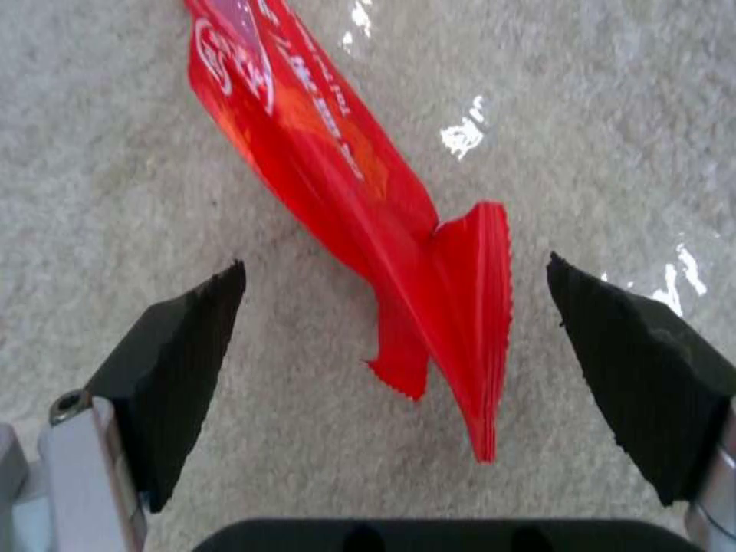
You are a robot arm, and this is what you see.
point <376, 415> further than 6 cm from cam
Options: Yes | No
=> Yes
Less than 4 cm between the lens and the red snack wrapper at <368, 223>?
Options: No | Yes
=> No
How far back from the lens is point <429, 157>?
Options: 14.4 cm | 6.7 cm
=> 14.4 cm
